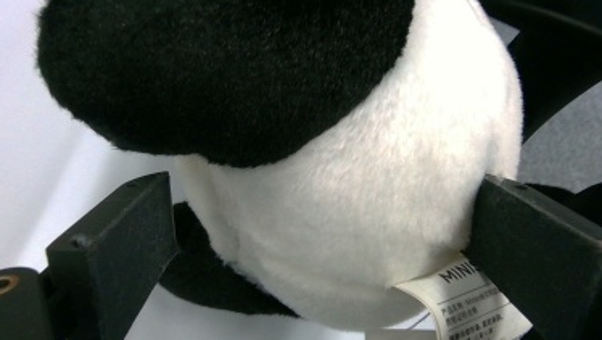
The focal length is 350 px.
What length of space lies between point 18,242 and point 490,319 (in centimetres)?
22.5

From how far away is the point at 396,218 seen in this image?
3.86 inches

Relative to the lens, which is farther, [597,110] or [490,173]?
[597,110]

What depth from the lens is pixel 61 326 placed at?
5.9cm

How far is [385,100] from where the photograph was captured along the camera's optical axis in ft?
0.288

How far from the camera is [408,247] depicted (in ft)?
0.338

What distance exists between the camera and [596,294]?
6.2 cm

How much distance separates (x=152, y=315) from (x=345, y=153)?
0.501 feet

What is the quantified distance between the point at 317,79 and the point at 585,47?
36.2 cm

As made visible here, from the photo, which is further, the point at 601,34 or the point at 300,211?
the point at 601,34

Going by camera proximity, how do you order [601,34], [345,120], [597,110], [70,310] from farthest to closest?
[597,110], [601,34], [345,120], [70,310]

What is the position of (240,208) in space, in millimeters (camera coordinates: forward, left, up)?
(101, 18, -11)

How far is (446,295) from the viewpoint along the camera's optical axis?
89mm

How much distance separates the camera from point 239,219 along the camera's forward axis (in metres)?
0.105

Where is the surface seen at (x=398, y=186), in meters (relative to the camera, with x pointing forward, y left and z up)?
(0.095, -0.026, -0.004)

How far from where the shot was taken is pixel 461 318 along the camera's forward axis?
3.46 inches

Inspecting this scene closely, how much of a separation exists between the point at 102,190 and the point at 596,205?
40.1 cm

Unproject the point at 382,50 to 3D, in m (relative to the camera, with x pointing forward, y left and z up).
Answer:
(0.080, -0.018, 0.027)

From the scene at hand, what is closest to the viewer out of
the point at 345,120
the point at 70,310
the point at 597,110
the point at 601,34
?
the point at 70,310

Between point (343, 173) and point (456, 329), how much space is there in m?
0.047

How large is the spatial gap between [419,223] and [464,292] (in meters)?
0.021

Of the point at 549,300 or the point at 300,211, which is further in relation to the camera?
the point at 300,211

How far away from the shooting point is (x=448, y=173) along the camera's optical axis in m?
0.099
